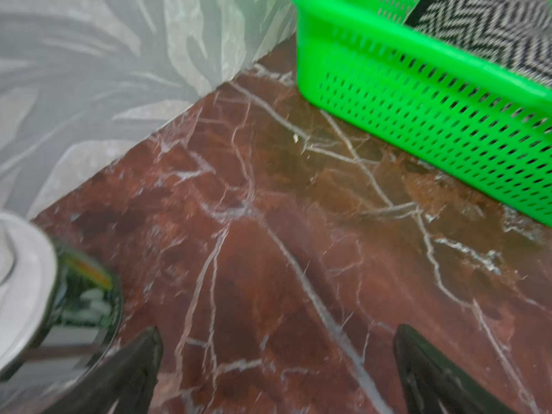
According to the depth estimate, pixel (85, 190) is 17.3cm from the camera.
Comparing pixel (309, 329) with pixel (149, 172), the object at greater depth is pixel (149, 172).
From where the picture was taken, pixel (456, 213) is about 21.0cm away.
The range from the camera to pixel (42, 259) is 9.5cm.
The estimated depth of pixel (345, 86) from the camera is 21.0cm.
